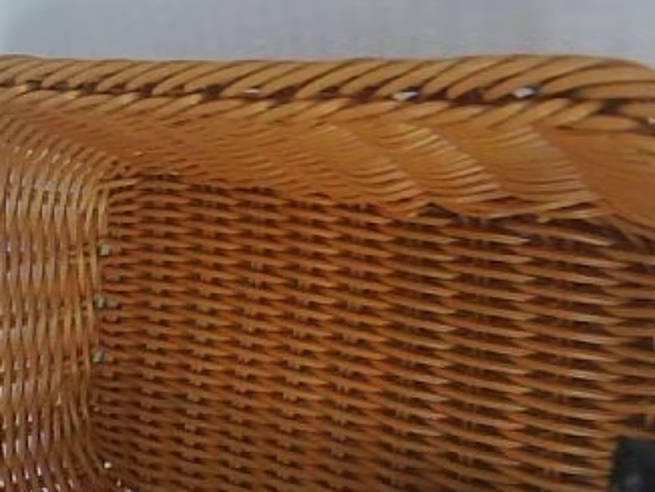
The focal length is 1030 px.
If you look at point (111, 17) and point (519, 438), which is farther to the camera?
point (111, 17)

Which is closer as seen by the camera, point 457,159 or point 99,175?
point 457,159

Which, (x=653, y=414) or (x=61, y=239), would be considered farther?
(x=61, y=239)

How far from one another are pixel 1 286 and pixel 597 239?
19.7 centimetres

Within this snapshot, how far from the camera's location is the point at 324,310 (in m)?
0.330

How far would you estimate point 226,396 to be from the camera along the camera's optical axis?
35.2cm

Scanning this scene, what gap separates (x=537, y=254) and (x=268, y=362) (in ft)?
0.325

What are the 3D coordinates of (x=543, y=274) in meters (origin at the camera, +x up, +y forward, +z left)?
(-0.008, 0.290, -0.059)

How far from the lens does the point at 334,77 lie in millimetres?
241

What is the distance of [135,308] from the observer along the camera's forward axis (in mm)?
375

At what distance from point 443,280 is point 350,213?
3.7 cm

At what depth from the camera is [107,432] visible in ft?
1.262

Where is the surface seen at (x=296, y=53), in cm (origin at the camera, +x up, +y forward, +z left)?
(6.5, 34.9, 1.1)

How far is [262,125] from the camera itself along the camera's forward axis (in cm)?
26.5

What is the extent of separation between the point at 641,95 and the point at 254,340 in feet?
0.585

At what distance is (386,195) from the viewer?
0.987 feet

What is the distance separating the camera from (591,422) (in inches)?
11.34

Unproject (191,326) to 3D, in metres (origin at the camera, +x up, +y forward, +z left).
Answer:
(-0.028, 0.360, 0.047)

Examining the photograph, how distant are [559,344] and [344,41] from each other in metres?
0.121

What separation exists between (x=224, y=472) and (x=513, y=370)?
0.112 meters

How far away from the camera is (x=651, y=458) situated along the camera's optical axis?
11.6 centimetres
